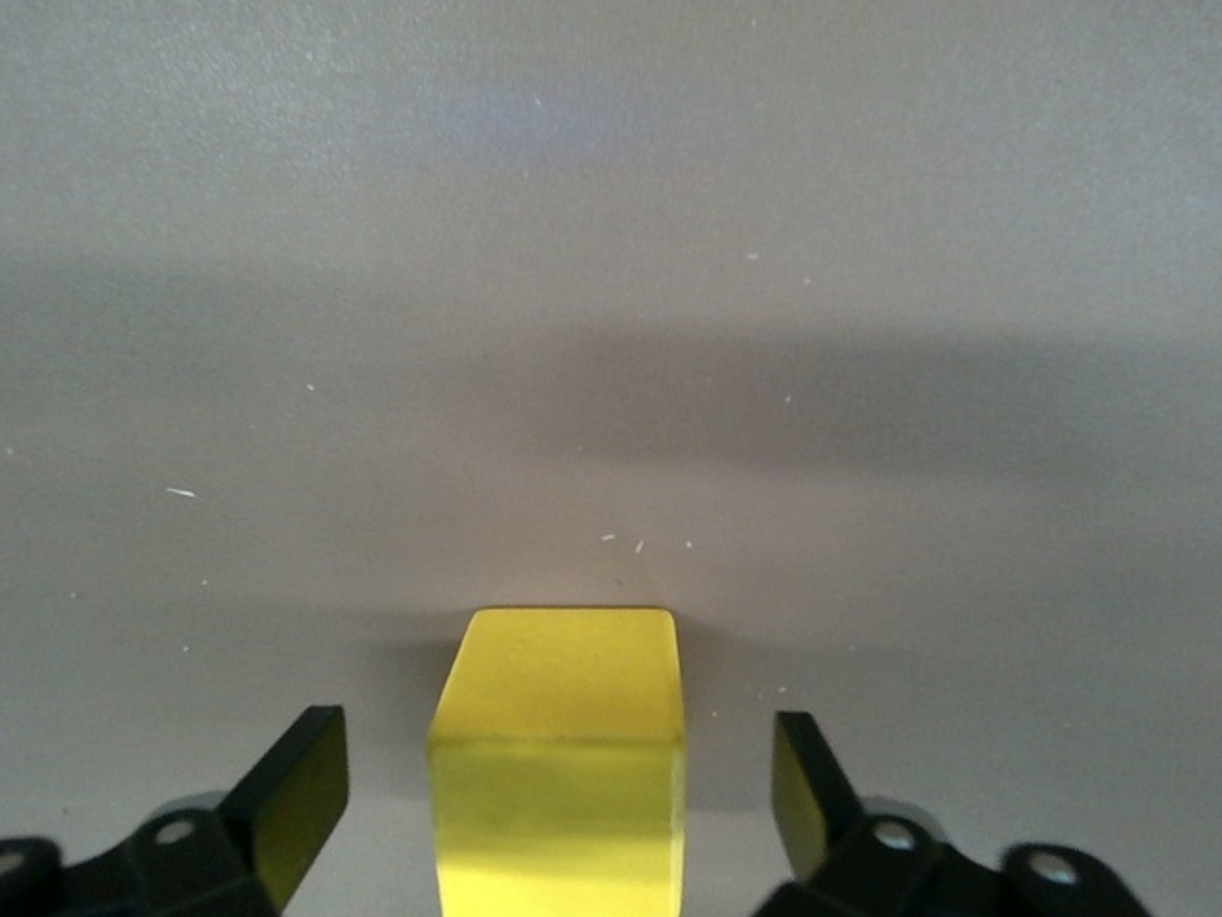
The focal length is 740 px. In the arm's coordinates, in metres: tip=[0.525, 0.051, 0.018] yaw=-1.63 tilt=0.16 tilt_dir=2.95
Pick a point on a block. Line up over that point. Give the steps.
Block: at (558, 740)
Spot straight below the gripper: (566, 730)
Offset right in the image ≈ 0.000 m
Offset up in the image ≈ 0.016 m
Image right, in the arm's axes = (cos(yaw), sin(yaw)) = (cos(-1.63), sin(-1.63)) = (-0.059, -0.998)
Image up, in the arm's axes = (-sin(yaw), cos(yaw)) = (0.998, -0.059)
Move = offset right · image right + offset up · image up = 0.000 · (-0.059, -0.998) + 0.016 · (0.998, -0.059) = (0.016, -0.001) m
Goal = tip + move = (0.525, 0.051) + (0.016, -0.001) = (0.541, 0.050) m
Length of the move = √(0.016² + (-0.001)²) = 0.016 m
Lined up before the move (within 0.02 m)? 0.016 < 0.02, so yes
